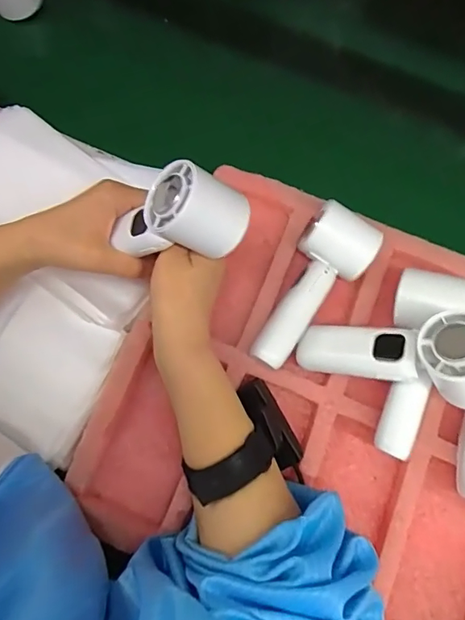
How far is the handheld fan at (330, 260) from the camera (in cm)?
40.9
